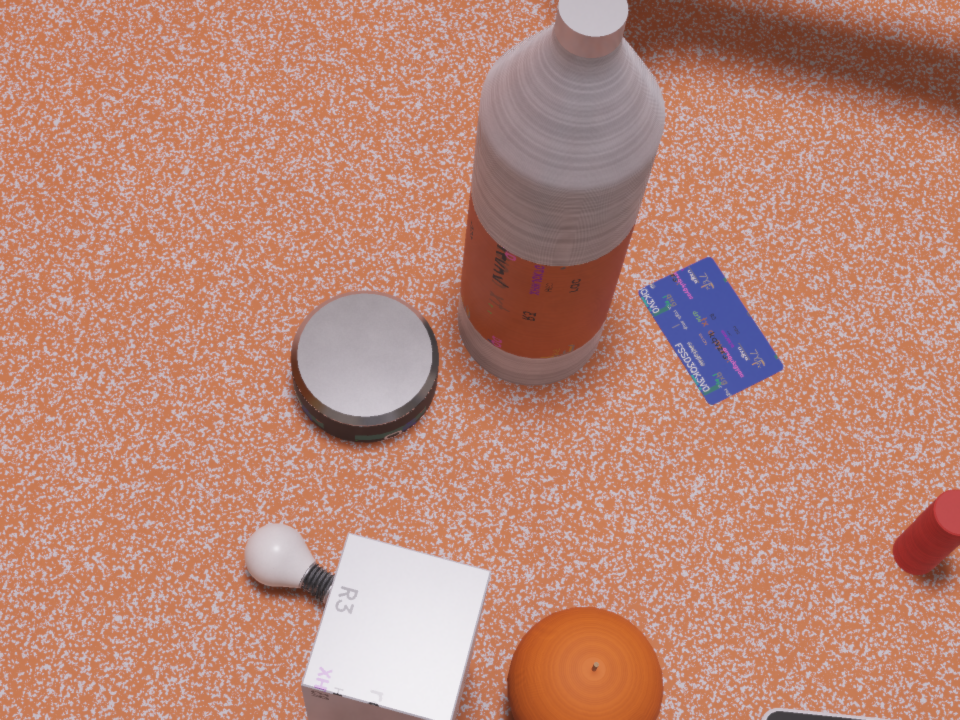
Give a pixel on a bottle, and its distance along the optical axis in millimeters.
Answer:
(555,192), 737 millimeters

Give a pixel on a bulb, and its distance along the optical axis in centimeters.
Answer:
(285, 561), 86.1 centimeters

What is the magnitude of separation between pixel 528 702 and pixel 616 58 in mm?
328

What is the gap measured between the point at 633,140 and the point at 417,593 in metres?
0.23

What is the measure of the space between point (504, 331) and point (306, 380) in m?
0.12

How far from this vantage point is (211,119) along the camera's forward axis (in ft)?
3.30

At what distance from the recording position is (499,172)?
0.75 meters

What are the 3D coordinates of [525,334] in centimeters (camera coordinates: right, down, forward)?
(2.5, -1.4, 88.1)

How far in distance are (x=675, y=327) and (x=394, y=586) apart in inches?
12.91

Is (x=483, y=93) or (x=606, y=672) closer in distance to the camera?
(x=483, y=93)

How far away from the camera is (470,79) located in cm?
103.0

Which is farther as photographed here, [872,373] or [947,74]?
[947,74]

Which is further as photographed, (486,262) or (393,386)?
(393,386)

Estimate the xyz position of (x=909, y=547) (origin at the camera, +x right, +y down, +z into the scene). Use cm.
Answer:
(24.0, 10.5, 88.9)

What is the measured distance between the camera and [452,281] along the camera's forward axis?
0.97 metres

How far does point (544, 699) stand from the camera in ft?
2.64

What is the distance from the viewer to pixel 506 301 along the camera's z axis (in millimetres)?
854

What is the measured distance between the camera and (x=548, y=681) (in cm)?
80.4

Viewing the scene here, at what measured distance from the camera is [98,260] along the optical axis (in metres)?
0.96
